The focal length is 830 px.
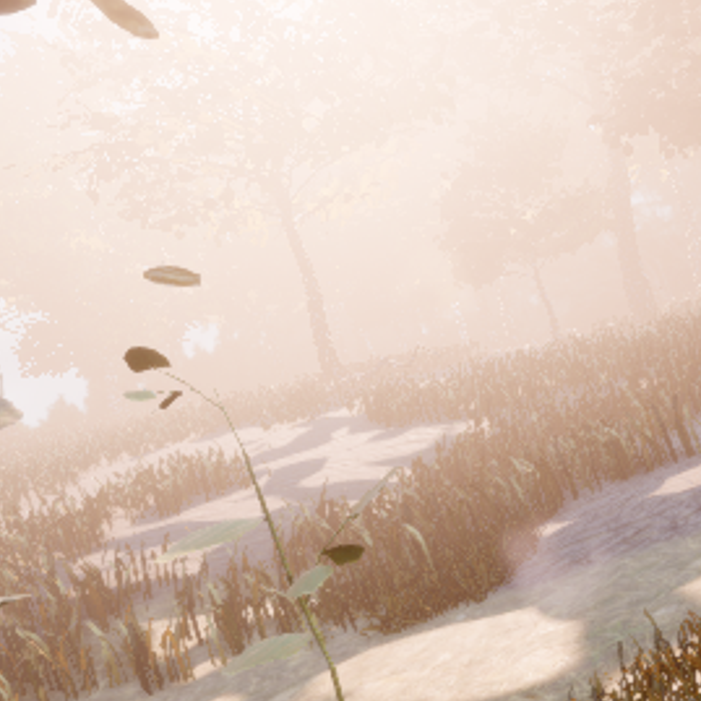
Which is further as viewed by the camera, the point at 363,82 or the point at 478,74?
the point at 478,74

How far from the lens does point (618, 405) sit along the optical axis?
22.1 metres

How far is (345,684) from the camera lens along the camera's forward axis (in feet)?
29.8

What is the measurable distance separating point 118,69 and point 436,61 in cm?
1545

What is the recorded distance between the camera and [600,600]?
838 cm

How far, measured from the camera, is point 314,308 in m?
42.1

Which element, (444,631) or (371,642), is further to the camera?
(371,642)

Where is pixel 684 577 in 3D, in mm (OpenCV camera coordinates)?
(3469, 2363, 8048)

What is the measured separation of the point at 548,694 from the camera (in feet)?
21.3

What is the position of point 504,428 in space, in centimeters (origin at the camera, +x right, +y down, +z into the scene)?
(456, 232, 2357)

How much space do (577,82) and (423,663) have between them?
5278cm

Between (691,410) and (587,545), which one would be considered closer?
(587,545)

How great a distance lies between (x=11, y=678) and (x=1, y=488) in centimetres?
1891

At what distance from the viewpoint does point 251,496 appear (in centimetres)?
2288

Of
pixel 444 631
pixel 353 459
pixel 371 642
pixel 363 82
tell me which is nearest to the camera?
pixel 444 631

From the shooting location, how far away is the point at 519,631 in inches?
332

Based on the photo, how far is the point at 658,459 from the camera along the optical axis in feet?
49.7

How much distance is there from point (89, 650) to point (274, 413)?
75.7ft

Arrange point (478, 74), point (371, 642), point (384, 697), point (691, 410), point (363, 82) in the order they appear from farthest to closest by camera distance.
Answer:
1. point (478, 74)
2. point (363, 82)
3. point (691, 410)
4. point (371, 642)
5. point (384, 697)

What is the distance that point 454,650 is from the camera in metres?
8.70

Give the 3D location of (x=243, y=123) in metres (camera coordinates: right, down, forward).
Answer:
(-4.09, -9.32, 36.94)

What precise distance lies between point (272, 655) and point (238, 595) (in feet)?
38.2

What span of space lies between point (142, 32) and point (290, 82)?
121 feet
